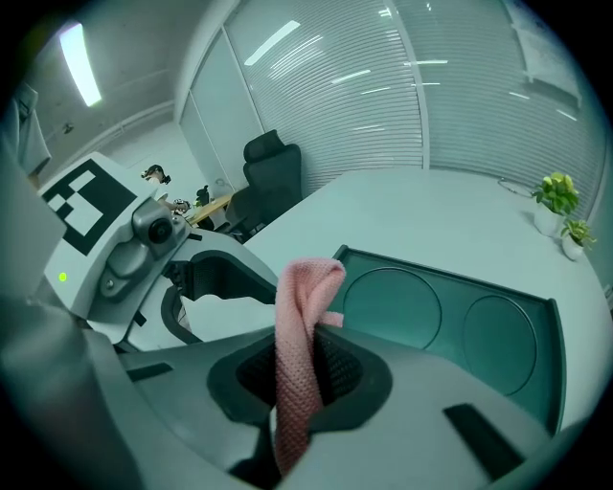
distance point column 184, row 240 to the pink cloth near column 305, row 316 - 0.112 meters
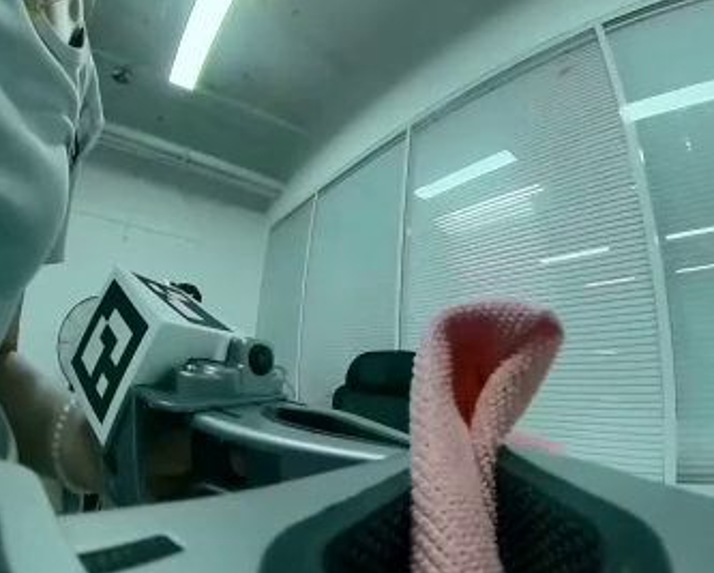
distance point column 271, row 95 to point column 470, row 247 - 2.542 meters
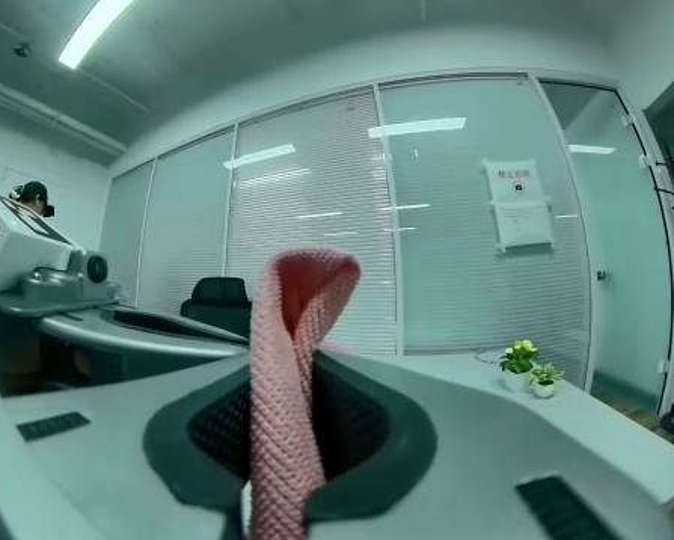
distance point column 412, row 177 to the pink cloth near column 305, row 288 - 1.230 meters
